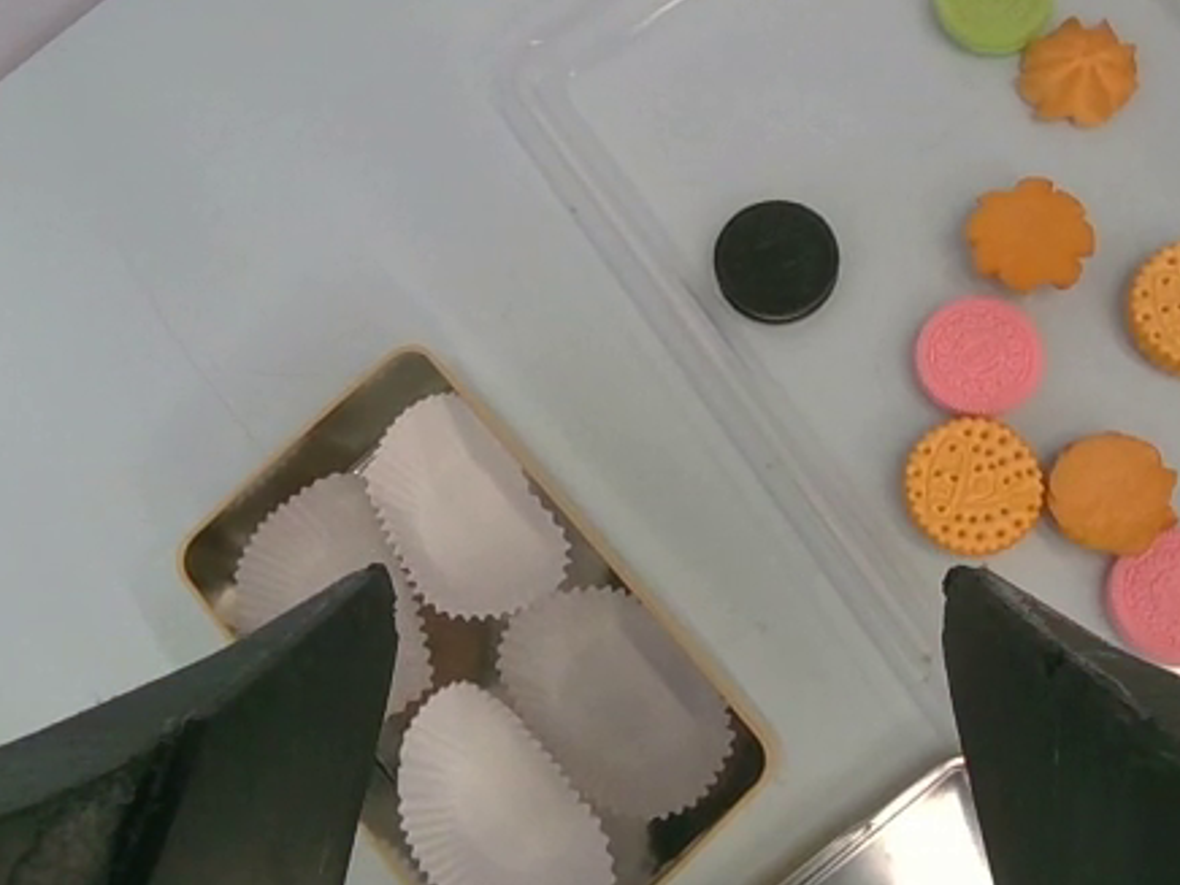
Determine the physical width of one of the cookies. Report lengths in cm. A rough figure will do. Use a full sentence.
To grasp one of the cookies, the gripper must open about 5 centimetres.

What's the range from the camera to the small brown box, in cm? A rough figure will do. Use a full sentence.
The small brown box has a depth from the camera of 37 centimetres.

